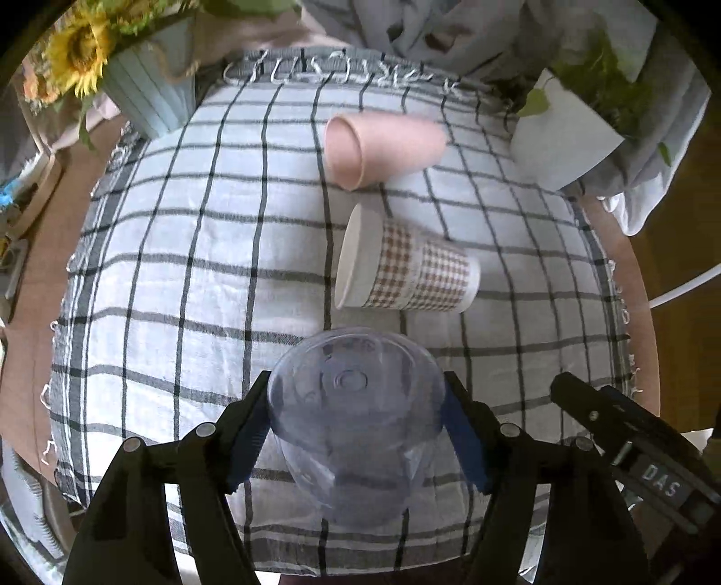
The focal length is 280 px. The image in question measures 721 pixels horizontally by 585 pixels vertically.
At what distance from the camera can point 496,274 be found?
0.245 m

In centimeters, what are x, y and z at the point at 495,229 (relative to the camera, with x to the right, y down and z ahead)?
(14.8, -8.2, 26.3)

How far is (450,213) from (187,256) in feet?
0.838

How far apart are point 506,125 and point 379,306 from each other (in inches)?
16.34

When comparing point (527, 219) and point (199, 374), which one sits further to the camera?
point (527, 219)

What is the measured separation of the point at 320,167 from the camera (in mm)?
258

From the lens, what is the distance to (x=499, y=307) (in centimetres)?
23.4

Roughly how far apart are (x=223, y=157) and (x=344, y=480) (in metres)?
0.315

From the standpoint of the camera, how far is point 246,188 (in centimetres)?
23.9

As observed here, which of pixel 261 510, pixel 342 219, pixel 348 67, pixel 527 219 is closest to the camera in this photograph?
pixel 261 510

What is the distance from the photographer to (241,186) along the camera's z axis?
0.783ft

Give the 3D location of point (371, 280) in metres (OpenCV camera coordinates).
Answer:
(0.008, -0.015, 0.164)

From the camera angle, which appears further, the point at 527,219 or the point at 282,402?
the point at 527,219

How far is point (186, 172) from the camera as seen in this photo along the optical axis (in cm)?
23.7

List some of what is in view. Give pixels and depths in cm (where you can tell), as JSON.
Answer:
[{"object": "checked cloth", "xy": [180, 269], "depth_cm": 20.3}, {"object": "clear plastic cup", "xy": [355, 418]}]

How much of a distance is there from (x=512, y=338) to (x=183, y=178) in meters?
0.374

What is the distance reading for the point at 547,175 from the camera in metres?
0.289

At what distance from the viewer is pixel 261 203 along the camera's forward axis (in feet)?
0.772
